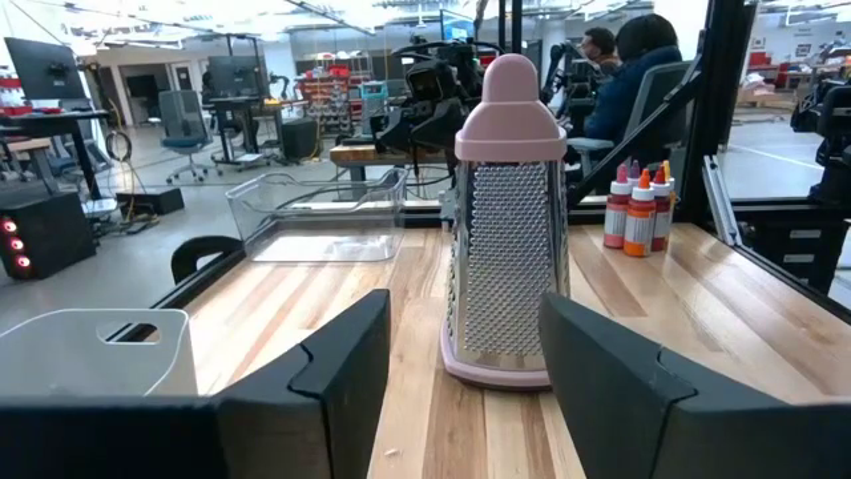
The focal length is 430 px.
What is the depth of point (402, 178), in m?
0.679
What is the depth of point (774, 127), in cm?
356.3
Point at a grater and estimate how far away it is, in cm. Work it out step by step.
Location: (509, 230)
Edges: (499, 387), (524, 58)
Span in the image = √((524 − 499)² + (387 − 58)²) = 330 px
Physical span ≈ 25.2 cm
Depth = focal length × physical span / span in the image = 430 × 25.2 / 330 = 32.8 cm
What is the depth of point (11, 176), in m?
2.996
